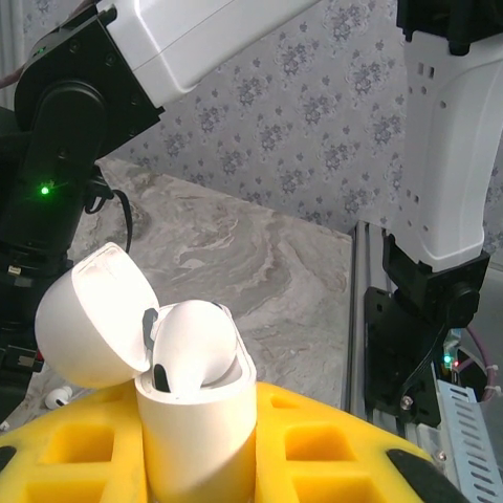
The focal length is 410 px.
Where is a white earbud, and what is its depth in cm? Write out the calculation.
Position in the image: (196, 340)
Opposite edges: (153, 348), (236, 348)
Span in the image = 236 - 153 = 83 px
Physical span ≈ 1.5 cm
Depth = focal length · physical span / span in the image = 410 · 1.5 / 83 = 7.4 cm
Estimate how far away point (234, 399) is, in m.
0.065
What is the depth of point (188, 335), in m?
0.072
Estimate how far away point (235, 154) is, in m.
0.757
